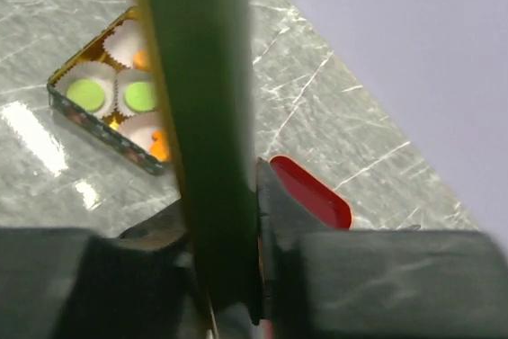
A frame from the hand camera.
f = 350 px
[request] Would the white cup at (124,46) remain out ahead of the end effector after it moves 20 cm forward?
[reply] yes
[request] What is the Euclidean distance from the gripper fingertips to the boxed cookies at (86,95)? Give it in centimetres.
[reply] ~36.8 cm
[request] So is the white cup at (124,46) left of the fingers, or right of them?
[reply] left
